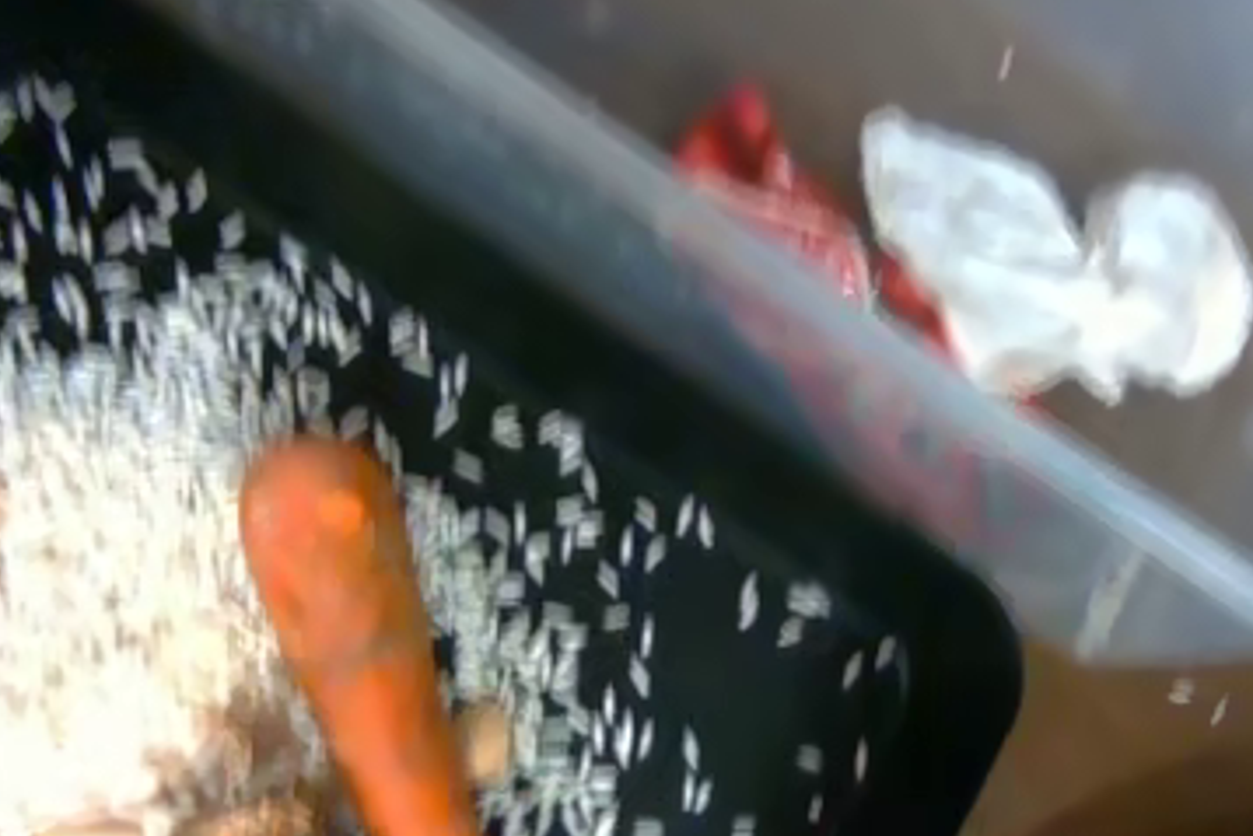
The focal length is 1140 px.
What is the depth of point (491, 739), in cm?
25.1
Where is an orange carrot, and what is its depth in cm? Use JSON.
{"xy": [376, 718], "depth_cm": 22.2}
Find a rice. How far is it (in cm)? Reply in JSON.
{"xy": [50, 596], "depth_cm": 22.6}
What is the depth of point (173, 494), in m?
0.24
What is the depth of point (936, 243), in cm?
29.8
